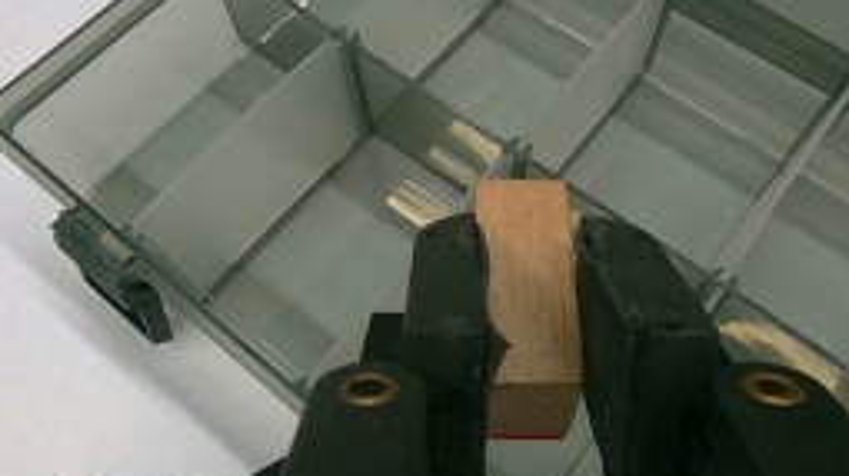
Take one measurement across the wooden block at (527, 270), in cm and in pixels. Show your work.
Real size ≈ 3.4 cm
Edge pixels: (525, 180), (532, 436)
Size in pixels = √((532 − 525)² + (436 − 180)²) = 256 px
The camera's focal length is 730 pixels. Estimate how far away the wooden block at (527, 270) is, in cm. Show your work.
Distance from the camera = focal length × real size ÷ size in pixels = 730 × 3.4 ÷ 256 = 9.7 cm
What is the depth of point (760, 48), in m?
0.173
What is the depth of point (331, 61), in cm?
16.2
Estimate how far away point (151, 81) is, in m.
0.185
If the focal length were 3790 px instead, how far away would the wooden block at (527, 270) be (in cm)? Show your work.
Distance from the camera = focal length × real size ÷ size in pixels = 3790 × 3.4 ÷ 256 = 50.3 cm
